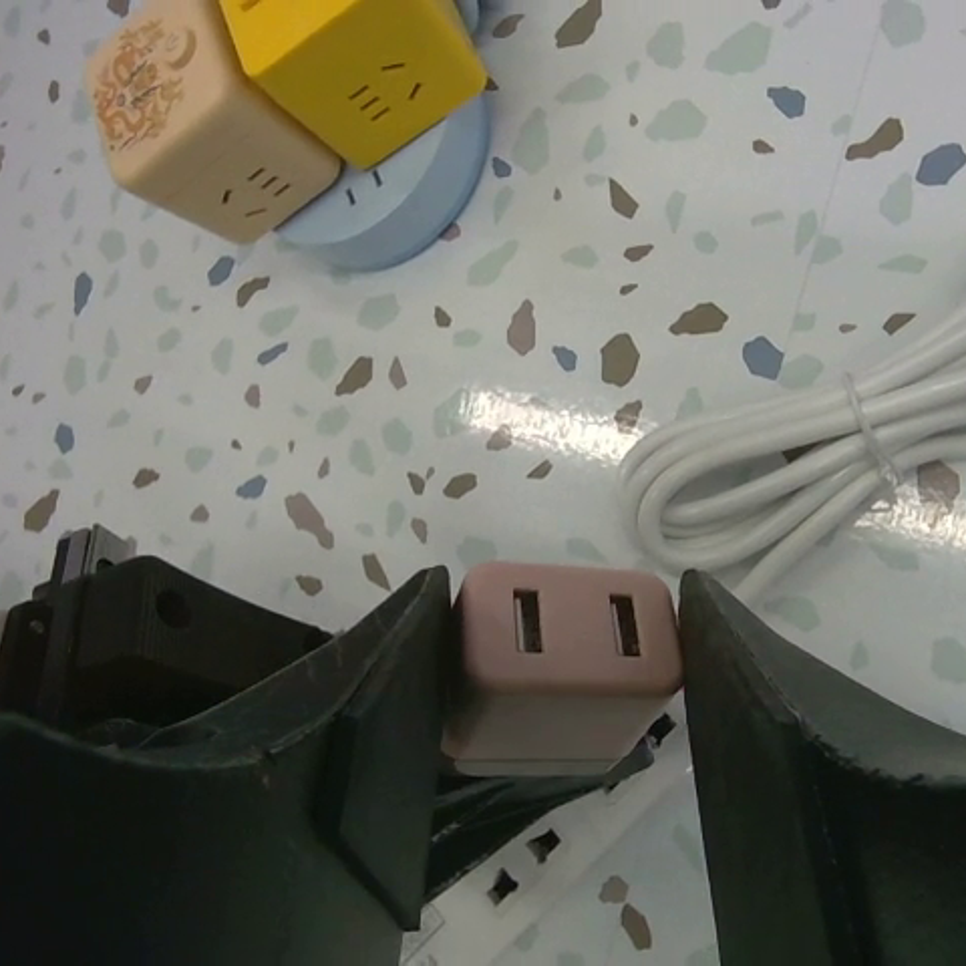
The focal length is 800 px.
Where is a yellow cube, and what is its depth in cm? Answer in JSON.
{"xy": [367, 71], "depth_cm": 25.1}
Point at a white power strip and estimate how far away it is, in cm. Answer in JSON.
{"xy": [514, 886], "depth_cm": 23.5}
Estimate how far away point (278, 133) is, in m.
0.262
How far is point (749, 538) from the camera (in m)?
0.233
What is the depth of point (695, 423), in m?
0.240
